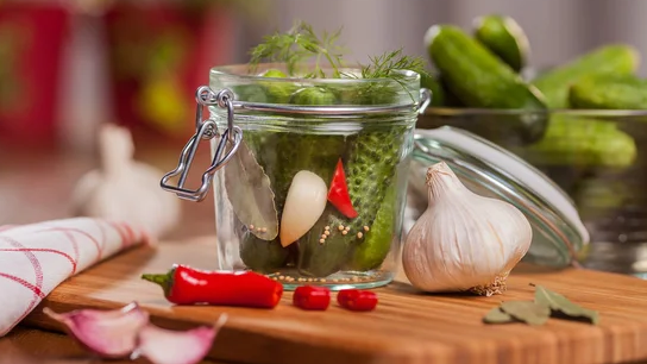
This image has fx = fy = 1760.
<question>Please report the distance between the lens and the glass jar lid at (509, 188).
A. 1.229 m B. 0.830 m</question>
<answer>B</answer>
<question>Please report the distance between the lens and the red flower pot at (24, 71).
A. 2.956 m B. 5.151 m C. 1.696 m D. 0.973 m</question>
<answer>C</answer>
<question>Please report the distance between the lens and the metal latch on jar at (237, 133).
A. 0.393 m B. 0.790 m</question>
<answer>B</answer>
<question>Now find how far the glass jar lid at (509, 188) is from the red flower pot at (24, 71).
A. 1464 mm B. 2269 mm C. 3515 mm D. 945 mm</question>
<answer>D</answer>
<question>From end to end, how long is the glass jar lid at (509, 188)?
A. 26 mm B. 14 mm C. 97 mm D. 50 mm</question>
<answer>C</answer>
